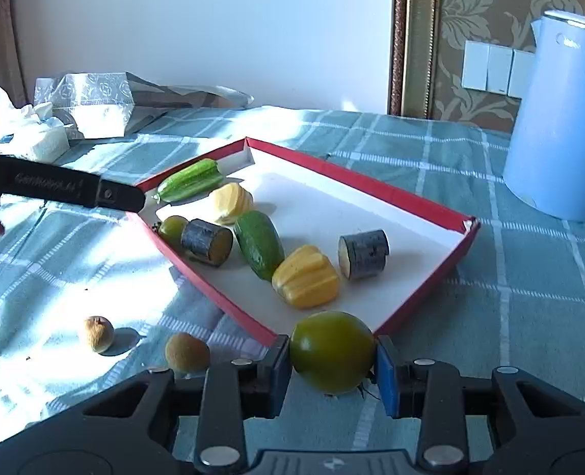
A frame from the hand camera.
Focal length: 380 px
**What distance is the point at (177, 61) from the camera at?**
Maybe 822 millimetres.

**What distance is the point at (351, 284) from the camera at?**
Maybe 298 millimetres.

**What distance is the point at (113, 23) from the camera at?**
Maybe 817 millimetres.

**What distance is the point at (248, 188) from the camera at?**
Maybe 437 millimetres.

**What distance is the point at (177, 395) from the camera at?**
Maybe 84 millimetres.

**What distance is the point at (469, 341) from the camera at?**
Maybe 246 millimetres.

